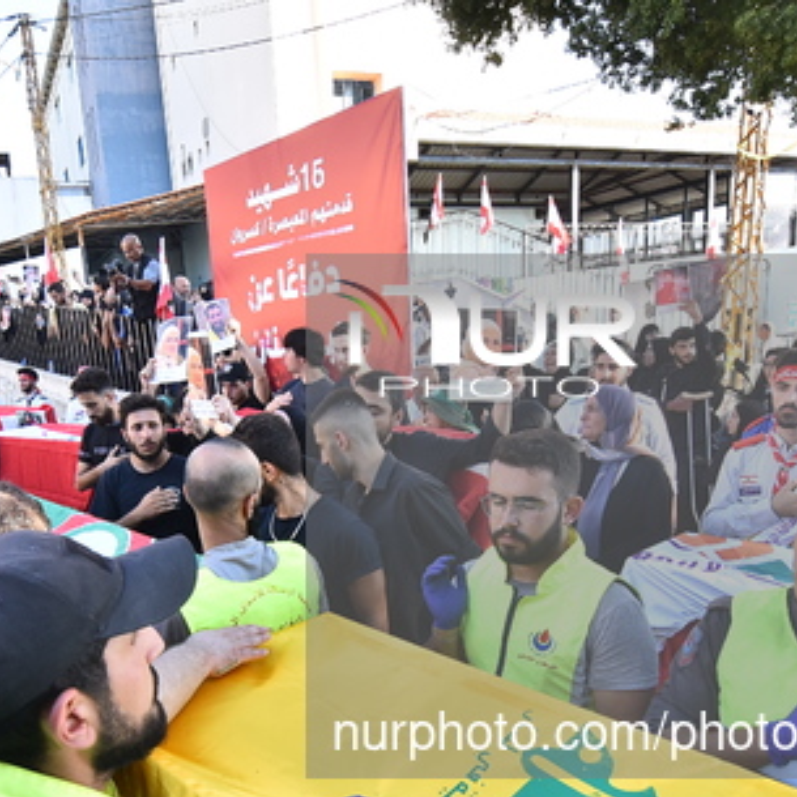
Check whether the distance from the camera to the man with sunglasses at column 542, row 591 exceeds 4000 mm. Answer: No
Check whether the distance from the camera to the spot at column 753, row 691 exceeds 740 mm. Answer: Yes
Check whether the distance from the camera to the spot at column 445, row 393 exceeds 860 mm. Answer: Yes
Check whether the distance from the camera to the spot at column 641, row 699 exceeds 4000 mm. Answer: No
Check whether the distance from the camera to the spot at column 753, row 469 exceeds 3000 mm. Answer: No
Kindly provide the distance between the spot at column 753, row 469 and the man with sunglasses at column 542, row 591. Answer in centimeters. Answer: 46.7
